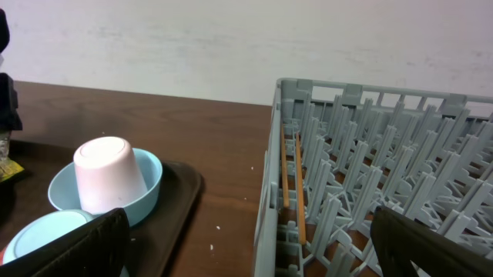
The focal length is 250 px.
Which direction, left or right, would you tug the white cup to get it nearer the middle of the image? -> Right.
If the camera pans right, does the white cup leave the frame later or earlier than whatever is at the centre right now? -> Earlier.
